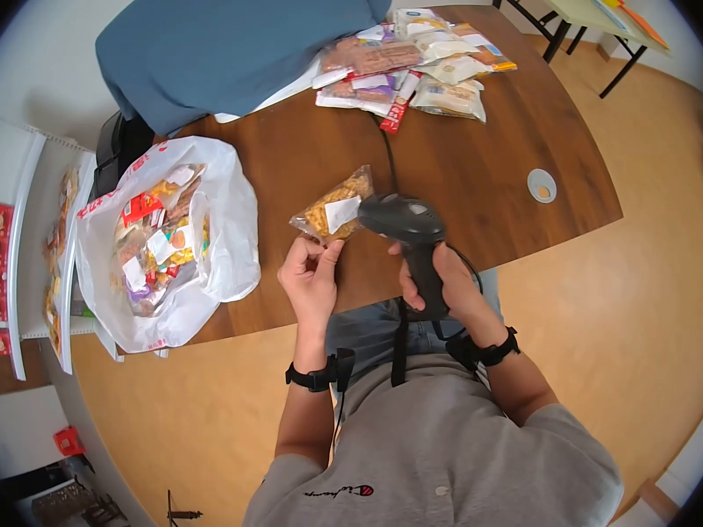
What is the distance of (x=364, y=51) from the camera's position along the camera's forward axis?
30.7cm

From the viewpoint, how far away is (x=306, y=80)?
1.348 ft

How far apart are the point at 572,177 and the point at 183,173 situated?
0.694 m

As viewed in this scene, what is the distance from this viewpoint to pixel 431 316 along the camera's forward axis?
34.4 centimetres

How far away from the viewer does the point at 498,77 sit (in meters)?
0.359

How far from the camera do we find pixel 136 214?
0.408 m

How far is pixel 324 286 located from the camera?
336 mm

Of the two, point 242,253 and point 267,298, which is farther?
point 267,298

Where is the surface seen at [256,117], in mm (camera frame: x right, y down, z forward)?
(-181, -280, 438)

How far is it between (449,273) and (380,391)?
0.263m

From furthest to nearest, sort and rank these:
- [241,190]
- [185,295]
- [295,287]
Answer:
[185,295] > [241,190] > [295,287]

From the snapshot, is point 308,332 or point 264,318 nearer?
point 308,332

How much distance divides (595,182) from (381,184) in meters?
0.399

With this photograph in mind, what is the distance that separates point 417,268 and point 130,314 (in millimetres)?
598

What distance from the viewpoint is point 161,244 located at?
15.46 inches

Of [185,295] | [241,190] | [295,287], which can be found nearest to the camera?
[295,287]

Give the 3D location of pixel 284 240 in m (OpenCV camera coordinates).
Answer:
(-0.103, -0.036, 0.409)

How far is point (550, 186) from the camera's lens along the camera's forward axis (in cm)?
34.4

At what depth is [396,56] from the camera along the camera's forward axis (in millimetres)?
308

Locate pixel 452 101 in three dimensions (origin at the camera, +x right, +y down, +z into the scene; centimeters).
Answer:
(16.0, -25.4, 34.4)

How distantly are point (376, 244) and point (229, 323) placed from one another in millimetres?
281

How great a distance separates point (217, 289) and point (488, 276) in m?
0.510

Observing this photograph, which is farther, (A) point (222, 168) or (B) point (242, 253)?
(A) point (222, 168)
